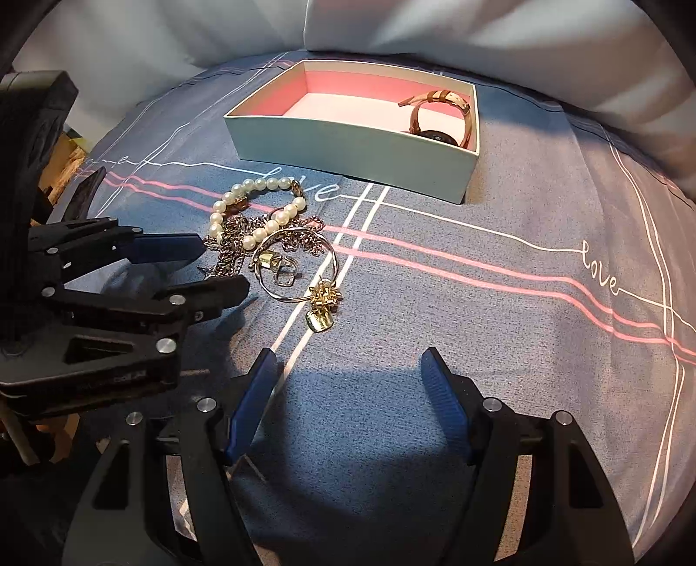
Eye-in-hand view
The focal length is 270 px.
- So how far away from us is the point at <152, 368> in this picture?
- 6.8 centimeters
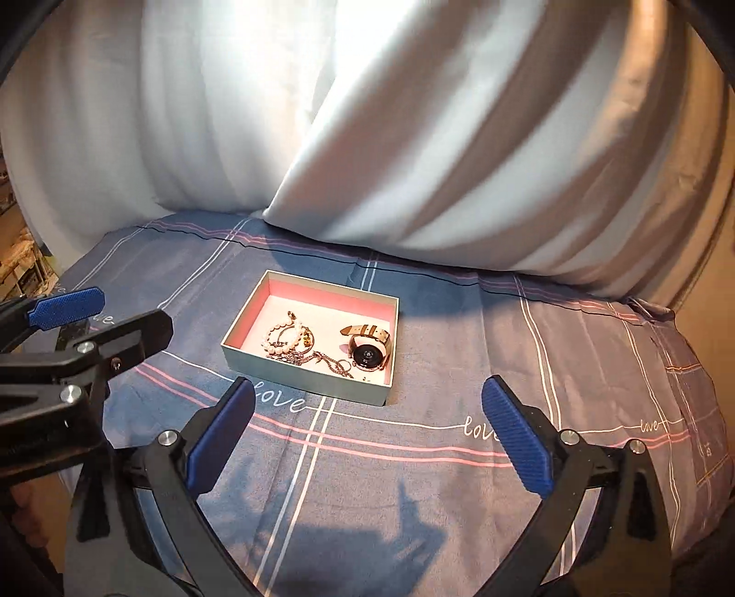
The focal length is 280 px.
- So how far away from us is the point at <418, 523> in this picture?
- 20.3 centimeters
